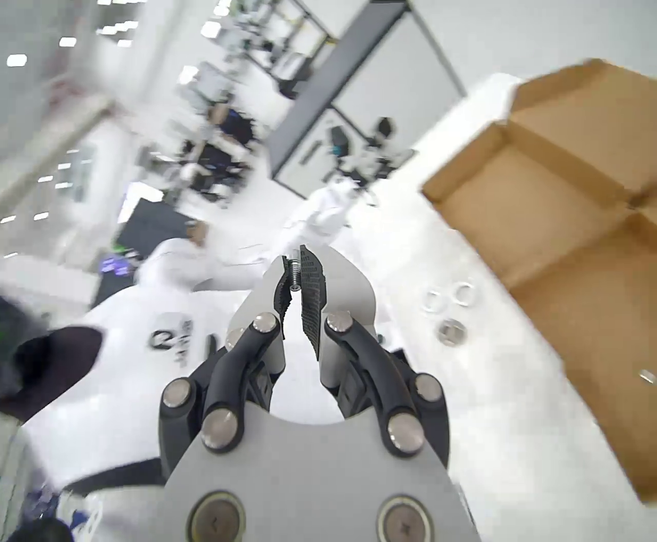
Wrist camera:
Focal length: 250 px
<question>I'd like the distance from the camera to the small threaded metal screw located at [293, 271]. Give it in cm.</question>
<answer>12.8 centimeters or so.</answer>
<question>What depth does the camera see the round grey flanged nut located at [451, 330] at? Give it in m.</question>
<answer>That's 0.487 meters.</answer>
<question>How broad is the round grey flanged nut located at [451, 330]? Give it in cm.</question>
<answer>5.6 centimeters, roughly.</answer>
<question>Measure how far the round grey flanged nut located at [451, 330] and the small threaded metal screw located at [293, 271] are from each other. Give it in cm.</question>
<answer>~48.0 centimeters</answer>
